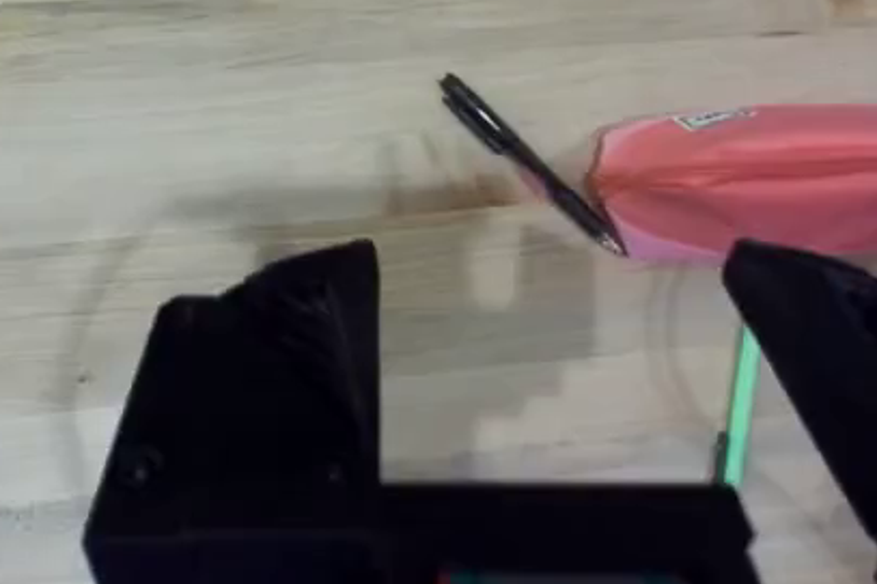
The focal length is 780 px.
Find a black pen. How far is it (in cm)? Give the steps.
Pixel: (479, 119)
Opposite edges: (440, 81), (623, 254)
Apparent size = √((623 − 440)² + (254 − 81)²) = 252 px
True size ≈ 14.6 cm
Distance = focal length × true size / apparent size = 780 × 14.6 / 252 = 45.2 cm
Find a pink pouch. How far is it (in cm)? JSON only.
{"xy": [824, 177], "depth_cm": 38.4}
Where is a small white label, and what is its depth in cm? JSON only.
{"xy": [694, 121], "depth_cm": 42.5}
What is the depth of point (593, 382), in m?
0.45
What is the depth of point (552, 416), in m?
0.45
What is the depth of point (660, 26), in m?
0.47
